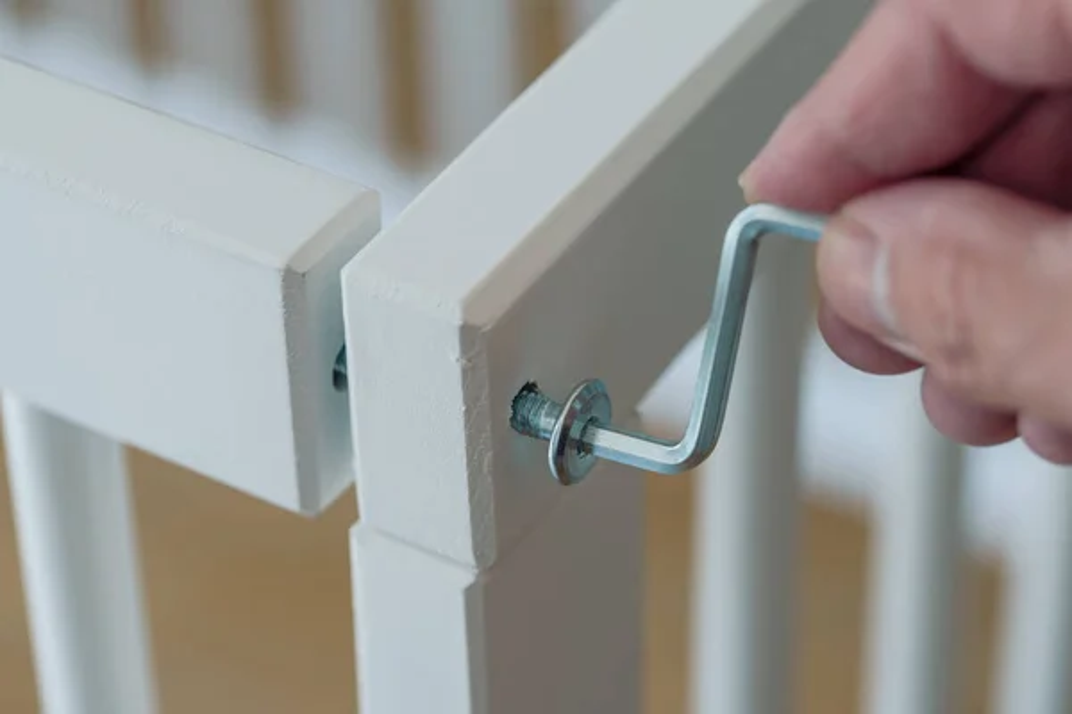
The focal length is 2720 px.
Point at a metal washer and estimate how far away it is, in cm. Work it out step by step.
Position in the image: (574, 429)
Endpoints: (560, 482), (595, 381)
Span in pixels = √((595 - 560)² + (482 - 381)²) = 107 px
Physical span ≈ 1.4 cm
Depth = focal length × physical span / span in pixels = 2720 × 1.4 / 107 = 35.6 cm
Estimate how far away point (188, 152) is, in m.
0.357
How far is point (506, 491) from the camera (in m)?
0.348
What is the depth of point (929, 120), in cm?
36.2
